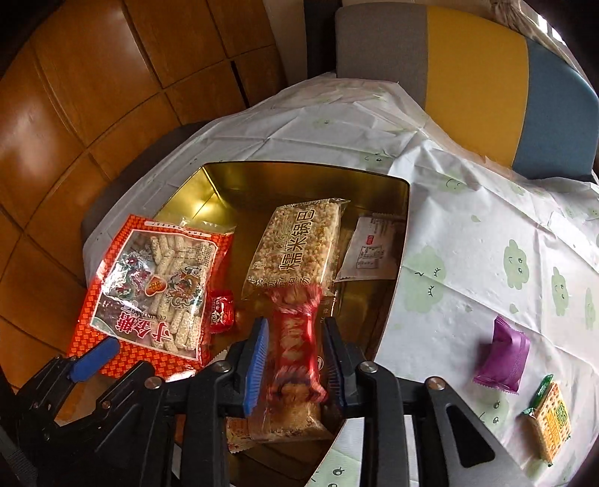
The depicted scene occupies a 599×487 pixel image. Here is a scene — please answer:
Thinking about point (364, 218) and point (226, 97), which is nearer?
point (364, 218)

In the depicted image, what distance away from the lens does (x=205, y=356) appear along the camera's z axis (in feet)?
0.613

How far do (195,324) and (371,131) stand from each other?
1.300ft

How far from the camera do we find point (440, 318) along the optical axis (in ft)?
0.545

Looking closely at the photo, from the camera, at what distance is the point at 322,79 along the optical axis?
2.111 ft

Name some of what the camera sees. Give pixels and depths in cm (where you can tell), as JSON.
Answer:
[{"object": "green-and-yellow cracker pack", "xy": [550, 420]}, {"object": "purple packet", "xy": [504, 356]}, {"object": "rice cake pack", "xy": [300, 247], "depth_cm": 19.4}, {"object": "white sachet", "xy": [371, 251], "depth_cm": 18.1}, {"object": "red-wrapped snack", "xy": [296, 348], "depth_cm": 13.8}, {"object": "chair", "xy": [476, 75]}]

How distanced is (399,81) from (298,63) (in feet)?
2.392

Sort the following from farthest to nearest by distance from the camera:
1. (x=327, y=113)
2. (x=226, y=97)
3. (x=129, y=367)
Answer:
(x=226, y=97) → (x=327, y=113) → (x=129, y=367)

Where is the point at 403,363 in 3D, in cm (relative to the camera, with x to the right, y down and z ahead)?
(8.6, 8.0, 15.5)

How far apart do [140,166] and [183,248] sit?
1.863 feet

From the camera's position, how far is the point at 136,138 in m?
0.638

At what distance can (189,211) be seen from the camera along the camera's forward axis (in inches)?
11.69

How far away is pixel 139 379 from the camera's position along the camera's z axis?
10.7 centimetres

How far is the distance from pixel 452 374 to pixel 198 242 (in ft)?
0.942

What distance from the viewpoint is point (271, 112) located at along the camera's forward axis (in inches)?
18.75

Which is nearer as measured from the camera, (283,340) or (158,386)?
(158,386)

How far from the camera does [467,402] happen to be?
0.121 meters

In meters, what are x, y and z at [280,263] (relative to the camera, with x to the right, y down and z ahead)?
(-0.011, 0.002, 0.192)
